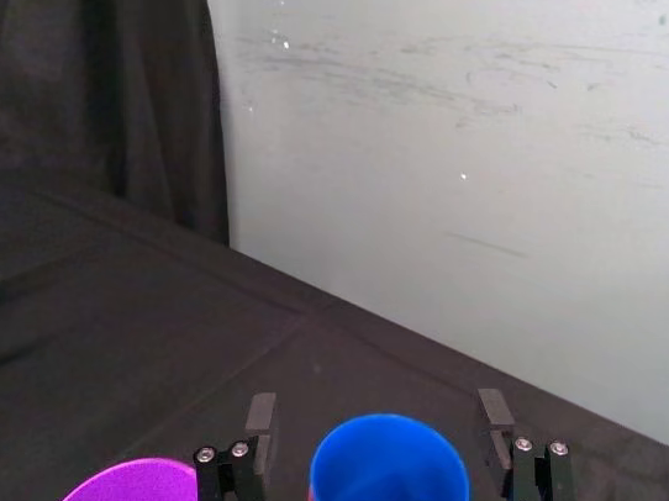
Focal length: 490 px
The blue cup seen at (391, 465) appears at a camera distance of 23 cm.
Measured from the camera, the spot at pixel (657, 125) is 51 cm away.
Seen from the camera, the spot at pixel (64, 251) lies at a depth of 54 cm.
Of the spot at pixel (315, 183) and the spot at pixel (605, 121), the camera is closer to the spot at pixel (605, 121).
